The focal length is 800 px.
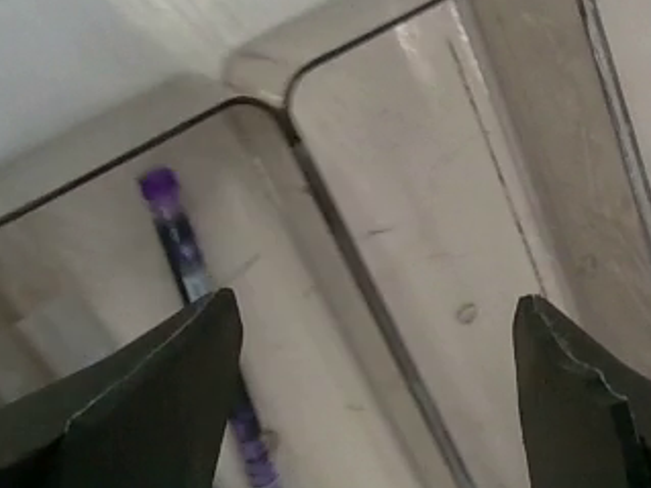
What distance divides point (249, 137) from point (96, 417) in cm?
14.6

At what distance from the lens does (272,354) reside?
25.0 centimetres

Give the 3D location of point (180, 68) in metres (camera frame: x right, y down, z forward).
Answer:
(-0.038, -0.047, 0.217)

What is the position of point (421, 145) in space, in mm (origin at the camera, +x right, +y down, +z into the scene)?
(30, -31, 247)

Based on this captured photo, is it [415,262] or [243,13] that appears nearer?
[243,13]

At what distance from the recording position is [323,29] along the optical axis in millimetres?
226

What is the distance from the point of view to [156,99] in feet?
0.712

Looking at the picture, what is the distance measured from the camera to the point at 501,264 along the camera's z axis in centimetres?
26.9

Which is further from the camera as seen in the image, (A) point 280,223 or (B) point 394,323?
(B) point 394,323

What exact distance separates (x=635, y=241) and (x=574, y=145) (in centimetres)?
3.8

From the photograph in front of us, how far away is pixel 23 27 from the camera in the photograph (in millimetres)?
202

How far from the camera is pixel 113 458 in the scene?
9.0 cm

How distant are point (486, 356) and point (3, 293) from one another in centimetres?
15.5

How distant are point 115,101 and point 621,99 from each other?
165 mm

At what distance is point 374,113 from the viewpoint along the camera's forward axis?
23.9 centimetres

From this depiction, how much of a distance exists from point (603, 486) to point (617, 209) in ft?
0.609

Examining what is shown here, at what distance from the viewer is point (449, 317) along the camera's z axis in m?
0.269

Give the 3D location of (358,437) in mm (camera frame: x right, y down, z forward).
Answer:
(11, 65, 269)

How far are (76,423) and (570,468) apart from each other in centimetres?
5.9

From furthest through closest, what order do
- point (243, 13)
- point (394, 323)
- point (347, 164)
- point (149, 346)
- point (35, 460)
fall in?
point (394, 323)
point (347, 164)
point (243, 13)
point (149, 346)
point (35, 460)

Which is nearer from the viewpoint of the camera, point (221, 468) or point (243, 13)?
point (243, 13)

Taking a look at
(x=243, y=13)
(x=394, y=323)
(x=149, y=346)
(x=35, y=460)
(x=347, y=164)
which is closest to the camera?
(x=35, y=460)

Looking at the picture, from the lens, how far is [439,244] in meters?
0.259
